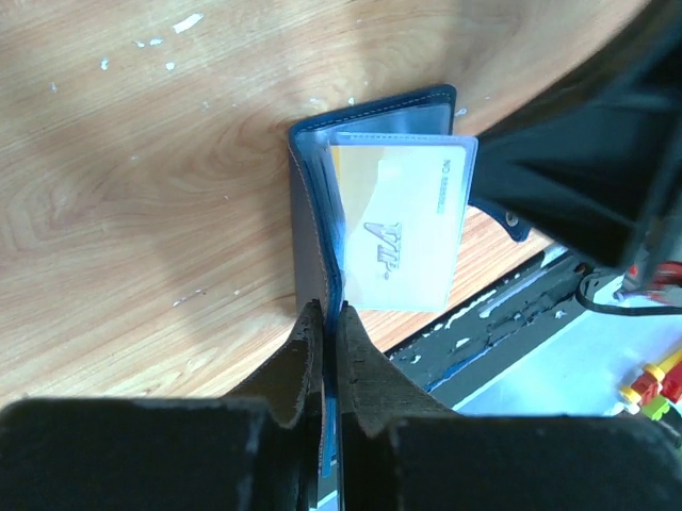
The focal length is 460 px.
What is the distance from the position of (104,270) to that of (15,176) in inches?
1.70

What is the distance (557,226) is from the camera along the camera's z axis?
0.166 meters

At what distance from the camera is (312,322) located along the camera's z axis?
0.123 m

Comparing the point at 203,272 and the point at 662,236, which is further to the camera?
the point at 203,272

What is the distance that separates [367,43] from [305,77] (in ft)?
0.088

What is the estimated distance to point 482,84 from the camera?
0.680ft

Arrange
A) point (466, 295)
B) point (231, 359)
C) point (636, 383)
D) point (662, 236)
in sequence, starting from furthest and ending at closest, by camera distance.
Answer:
point (636, 383) → point (466, 295) → point (231, 359) → point (662, 236)

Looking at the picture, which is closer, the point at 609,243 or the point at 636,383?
the point at 609,243

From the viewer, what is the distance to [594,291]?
39.1cm

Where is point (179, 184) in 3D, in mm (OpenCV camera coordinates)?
(-56, -25, 159)

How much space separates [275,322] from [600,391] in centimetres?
58.4

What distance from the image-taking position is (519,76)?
0.712 feet

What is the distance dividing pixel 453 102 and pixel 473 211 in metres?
0.074

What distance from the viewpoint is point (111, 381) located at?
0.191m

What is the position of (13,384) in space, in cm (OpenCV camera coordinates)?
(-12.2, 4.8, 16.8)

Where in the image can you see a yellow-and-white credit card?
(403, 224)

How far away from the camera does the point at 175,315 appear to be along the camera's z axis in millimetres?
189

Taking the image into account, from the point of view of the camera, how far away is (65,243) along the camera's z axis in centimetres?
15.0
